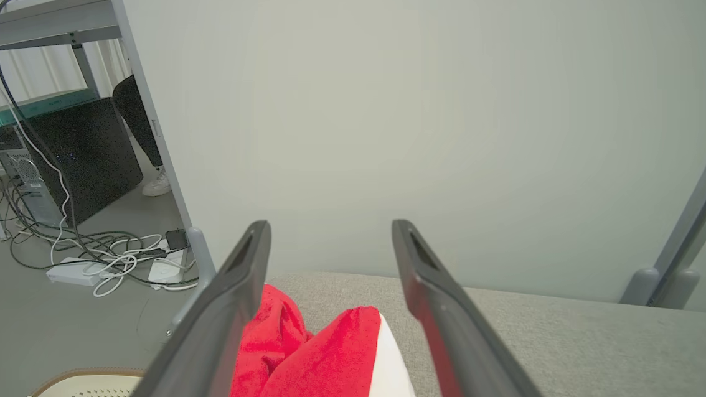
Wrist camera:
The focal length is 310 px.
Question: What's the camera depth reading for the spot at <574, 33>? Use cm.
Answer: Estimated at 41.1 cm.

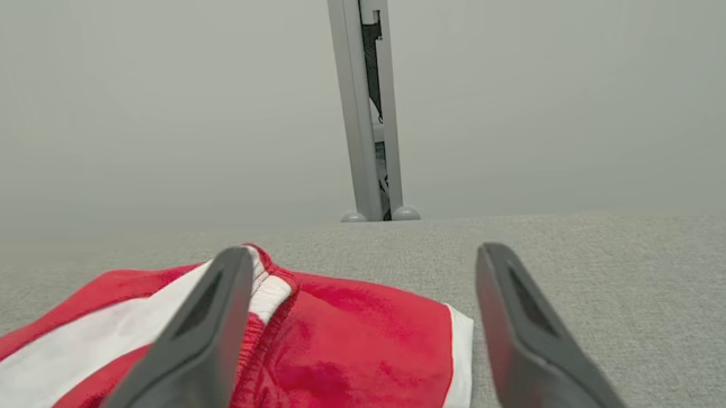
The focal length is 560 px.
Question: What's the camera depth reading for the spot at <81, 246>? Use cm.
Answer: Estimated at 47.8 cm.

